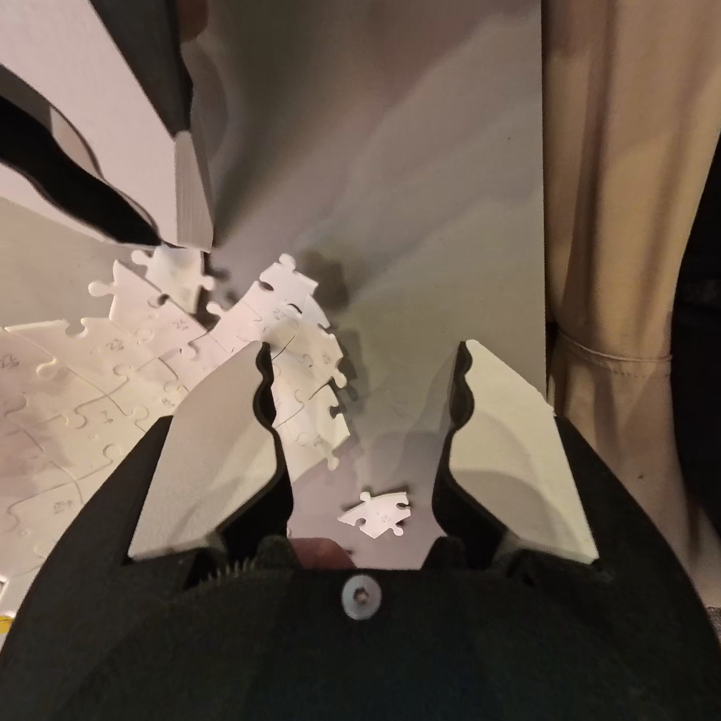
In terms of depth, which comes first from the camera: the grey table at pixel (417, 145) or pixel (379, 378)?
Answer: the grey table at pixel (417, 145)
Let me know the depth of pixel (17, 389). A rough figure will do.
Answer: 109 millimeters
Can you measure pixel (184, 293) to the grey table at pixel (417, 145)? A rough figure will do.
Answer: 103 millimeters
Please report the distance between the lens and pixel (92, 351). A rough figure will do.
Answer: 122 millimeters
